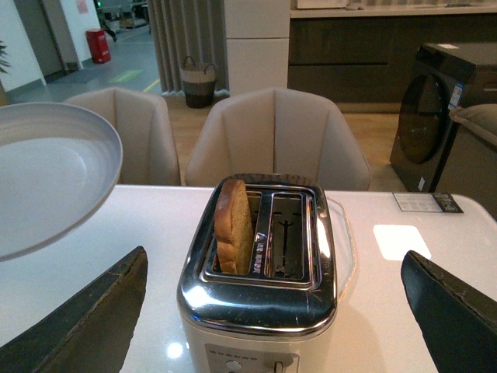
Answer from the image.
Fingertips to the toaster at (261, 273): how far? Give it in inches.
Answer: Roughly 8.5 in.
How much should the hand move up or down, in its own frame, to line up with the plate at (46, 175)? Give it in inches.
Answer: The gripper's vertical error to the plate at (46, 175), expressed in its own frame, is 3.0 in down.
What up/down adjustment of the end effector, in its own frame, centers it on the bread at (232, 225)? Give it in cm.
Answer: The gripper's vertical error to the bread at (232, 225), expressed in its own frame, is 12.9 cm down.
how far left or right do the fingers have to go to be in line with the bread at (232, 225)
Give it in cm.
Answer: About 2.6 cm to the left.
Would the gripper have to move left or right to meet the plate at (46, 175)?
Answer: From what I can see, left.
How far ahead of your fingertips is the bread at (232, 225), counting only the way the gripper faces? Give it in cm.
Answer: 19.2 cm forward.
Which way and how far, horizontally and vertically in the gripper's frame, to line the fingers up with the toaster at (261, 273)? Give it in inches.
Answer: The gripper should go 0.2 in to the right and 6.1 in down.
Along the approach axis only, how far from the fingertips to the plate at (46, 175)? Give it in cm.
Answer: 20.5 cm in the pointing direction.
